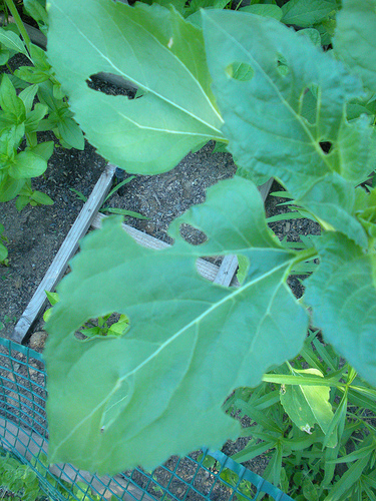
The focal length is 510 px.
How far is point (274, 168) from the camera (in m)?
0.455
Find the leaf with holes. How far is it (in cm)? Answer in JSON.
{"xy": [166, 337], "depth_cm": 43.2}
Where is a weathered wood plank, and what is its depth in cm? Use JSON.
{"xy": [63, 255], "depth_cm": 102.4}
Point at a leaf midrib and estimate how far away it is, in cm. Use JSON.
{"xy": [167, 343], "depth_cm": 43.1}
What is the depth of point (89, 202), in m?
1.051
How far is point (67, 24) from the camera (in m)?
0.493
